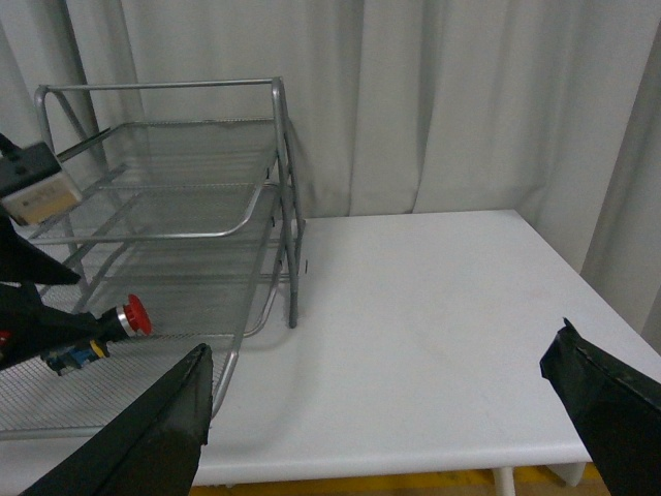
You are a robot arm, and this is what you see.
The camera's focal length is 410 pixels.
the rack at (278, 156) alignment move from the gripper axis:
7.2cm to the left and 7.7cm down
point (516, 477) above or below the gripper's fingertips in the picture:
below
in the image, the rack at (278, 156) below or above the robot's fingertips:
above
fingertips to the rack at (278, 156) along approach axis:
40.7cm
